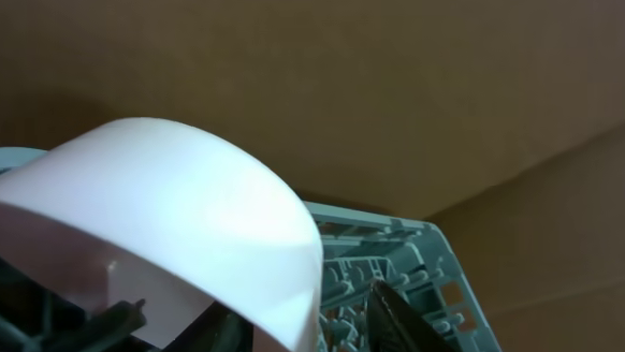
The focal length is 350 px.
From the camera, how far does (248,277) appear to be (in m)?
0.077

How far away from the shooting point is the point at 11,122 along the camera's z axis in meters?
0.186

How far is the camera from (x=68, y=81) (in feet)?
0.570

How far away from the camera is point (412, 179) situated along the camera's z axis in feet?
1.484

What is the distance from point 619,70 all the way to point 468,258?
1.123 feet

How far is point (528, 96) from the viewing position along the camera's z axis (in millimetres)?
349

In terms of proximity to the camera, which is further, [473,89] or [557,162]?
[557,162]

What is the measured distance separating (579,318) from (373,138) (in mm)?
428

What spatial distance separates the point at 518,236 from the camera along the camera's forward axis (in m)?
0.548

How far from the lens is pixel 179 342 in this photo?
0.062m

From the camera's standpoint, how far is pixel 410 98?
0.291m

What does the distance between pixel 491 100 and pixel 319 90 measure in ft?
0.628

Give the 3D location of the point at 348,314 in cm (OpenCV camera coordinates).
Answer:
(3.6, 13.9, 35.0)

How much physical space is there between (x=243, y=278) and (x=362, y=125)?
0.804ft

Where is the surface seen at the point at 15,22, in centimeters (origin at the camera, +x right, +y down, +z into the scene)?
(-12.4, -6.4, 14.2)

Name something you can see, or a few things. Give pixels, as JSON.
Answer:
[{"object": "white bowl", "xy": [173, 243]}]

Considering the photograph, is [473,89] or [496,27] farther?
[473,89]

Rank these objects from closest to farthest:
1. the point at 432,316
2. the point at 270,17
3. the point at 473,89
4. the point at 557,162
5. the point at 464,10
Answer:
the point at 270,17, the point at 464,10, the point at 473,89, the point at 432,316, the point at 557,162
